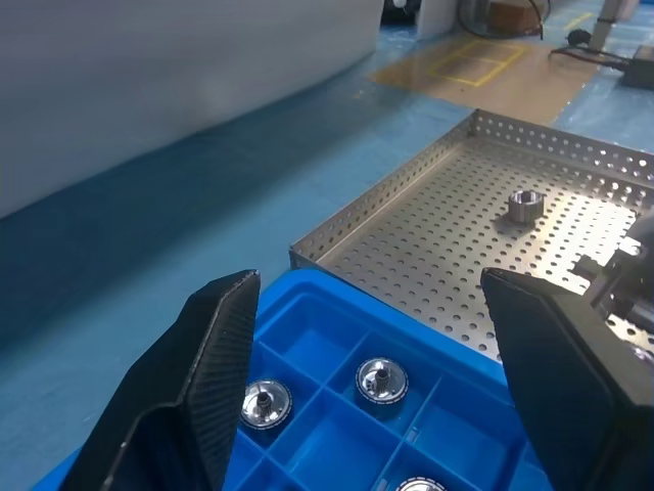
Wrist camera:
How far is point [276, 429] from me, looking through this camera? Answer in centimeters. ~24.6 cm.
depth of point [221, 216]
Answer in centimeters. ~44.7 cm.
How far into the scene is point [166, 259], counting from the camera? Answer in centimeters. ~40.0 cm.
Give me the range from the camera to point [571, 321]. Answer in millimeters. ~71 mm.
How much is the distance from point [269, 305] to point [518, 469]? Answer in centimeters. ~17.9 cm.
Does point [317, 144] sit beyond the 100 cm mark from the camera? No.
